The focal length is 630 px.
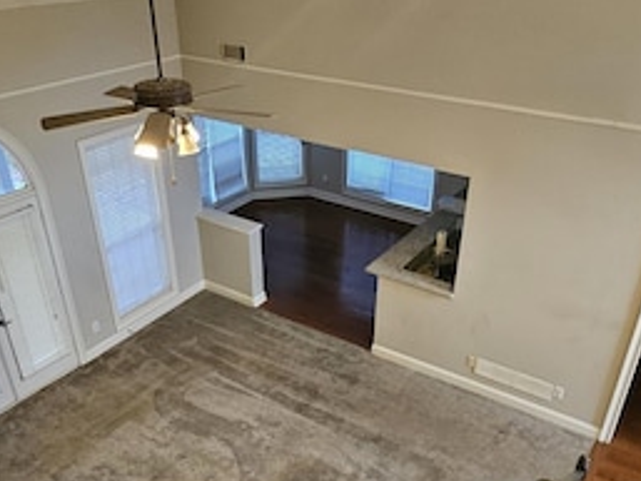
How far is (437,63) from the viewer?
17.0 ft

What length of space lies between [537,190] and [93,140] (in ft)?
13.2

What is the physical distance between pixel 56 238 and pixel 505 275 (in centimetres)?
410

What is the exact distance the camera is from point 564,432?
5.49 m

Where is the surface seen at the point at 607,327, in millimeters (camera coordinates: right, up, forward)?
(2352, -747, 5067)

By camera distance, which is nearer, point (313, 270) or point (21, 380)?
point (21, 380)

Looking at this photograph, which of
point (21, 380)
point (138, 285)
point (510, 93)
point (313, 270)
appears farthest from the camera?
point (313, 270)

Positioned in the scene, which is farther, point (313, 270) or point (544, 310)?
point (313, 270)

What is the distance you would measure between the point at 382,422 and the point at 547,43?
133 inches

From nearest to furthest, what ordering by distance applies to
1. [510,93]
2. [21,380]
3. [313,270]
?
1. [510,93]
2. [21,380]
3. [313,270]

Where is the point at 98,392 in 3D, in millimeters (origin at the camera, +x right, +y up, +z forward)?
(-2147, -1515, 6034)

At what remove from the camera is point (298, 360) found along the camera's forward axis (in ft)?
21.3

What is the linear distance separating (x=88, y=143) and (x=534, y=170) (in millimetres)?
4008

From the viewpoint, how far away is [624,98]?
14.7 ft

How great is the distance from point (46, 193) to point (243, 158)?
448cm

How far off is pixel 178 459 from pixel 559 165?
3.91 m

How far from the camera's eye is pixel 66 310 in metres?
6.18

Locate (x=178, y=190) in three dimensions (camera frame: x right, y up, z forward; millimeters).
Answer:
(-1578, 494, 7204)

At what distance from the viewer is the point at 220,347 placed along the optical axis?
22.0ft

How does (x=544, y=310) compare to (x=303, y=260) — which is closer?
(x=544, y=310)

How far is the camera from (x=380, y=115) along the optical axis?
5.62 metres

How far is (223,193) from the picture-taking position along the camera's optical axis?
987 centimetres

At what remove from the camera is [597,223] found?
16.0ft
